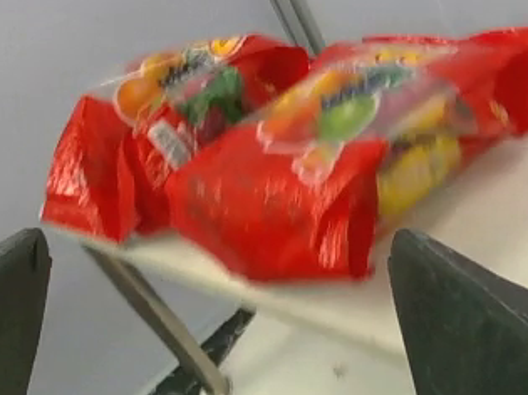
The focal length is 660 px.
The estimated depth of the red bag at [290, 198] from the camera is 0.289 m.
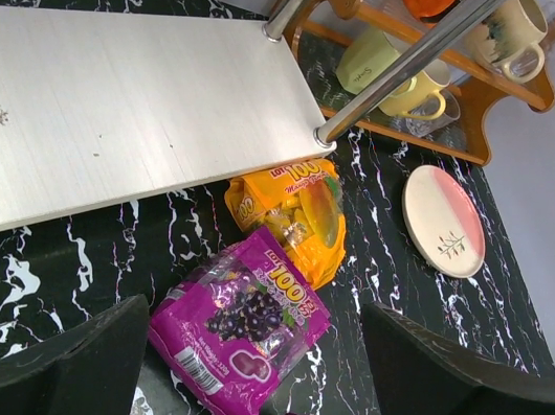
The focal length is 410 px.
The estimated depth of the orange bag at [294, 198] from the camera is 0.455 m.
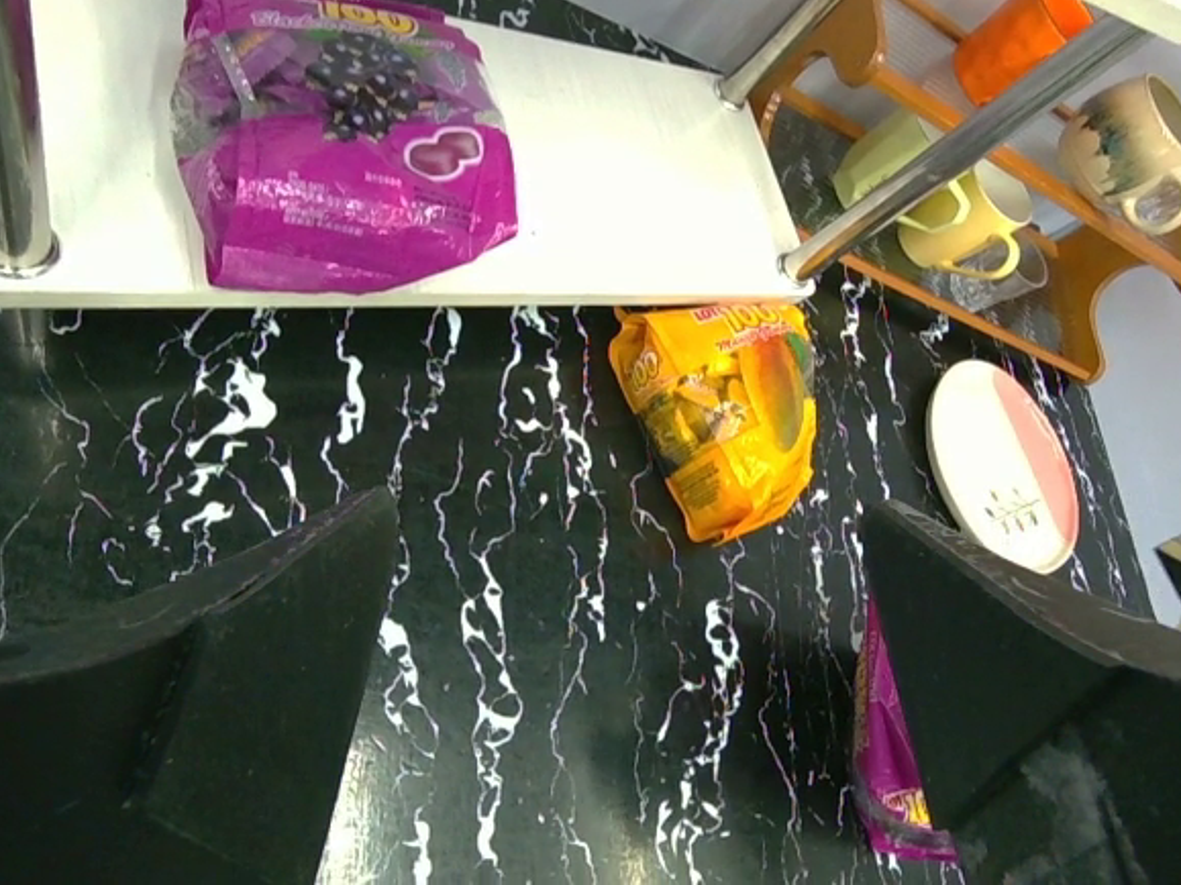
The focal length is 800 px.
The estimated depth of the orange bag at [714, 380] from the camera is 0.504 m.
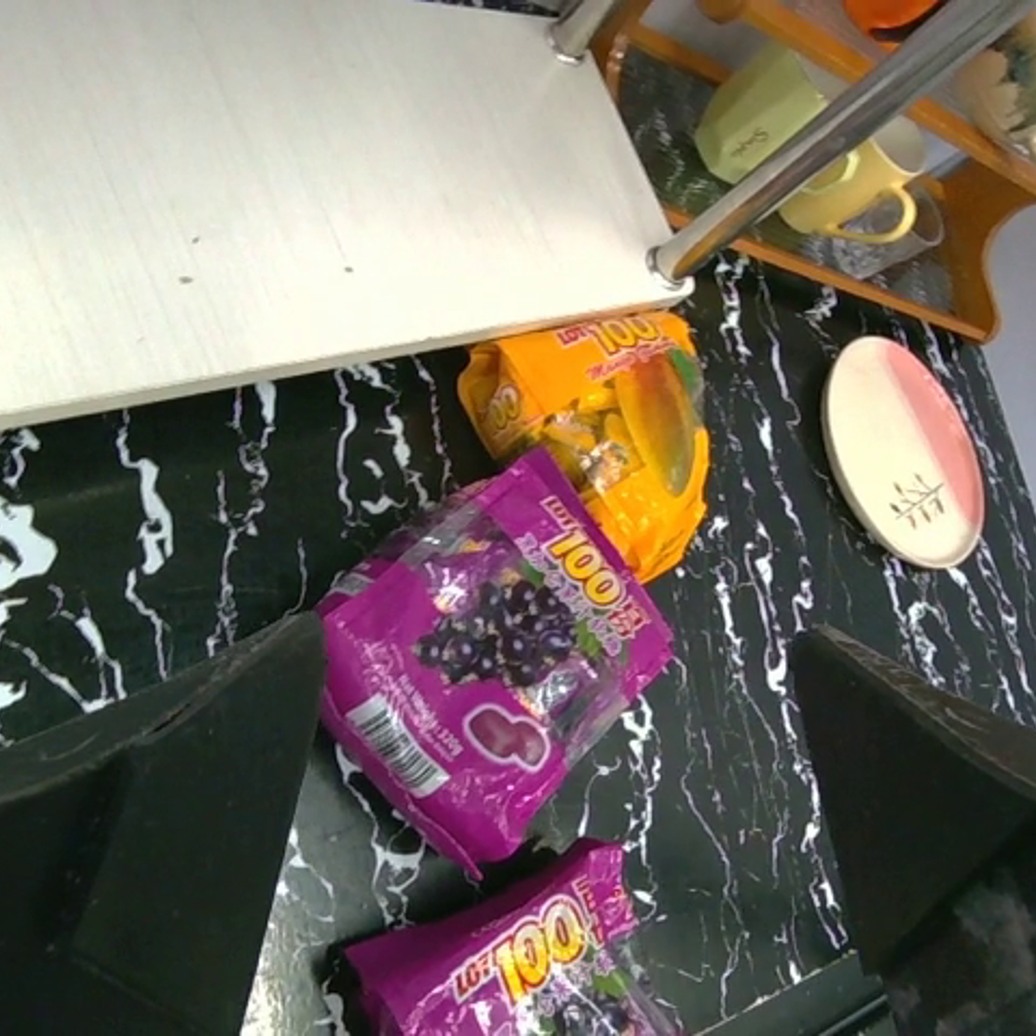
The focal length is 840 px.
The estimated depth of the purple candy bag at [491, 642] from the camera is 0.376 m.
